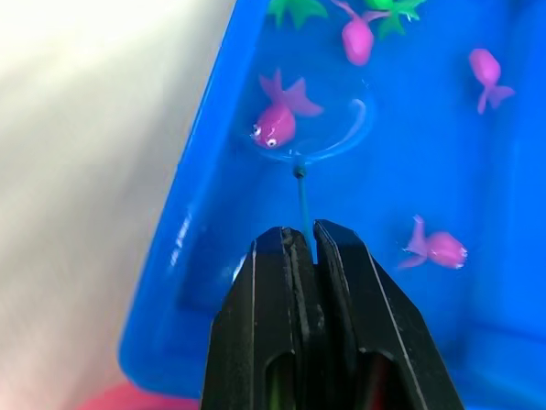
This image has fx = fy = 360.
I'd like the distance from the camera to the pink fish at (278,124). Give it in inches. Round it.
6in
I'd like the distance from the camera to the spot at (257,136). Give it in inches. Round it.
6in
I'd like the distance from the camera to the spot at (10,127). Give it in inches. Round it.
6in
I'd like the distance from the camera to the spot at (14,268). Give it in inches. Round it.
5in
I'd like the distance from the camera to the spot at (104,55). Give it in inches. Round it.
6in
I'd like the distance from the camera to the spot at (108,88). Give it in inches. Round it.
6in
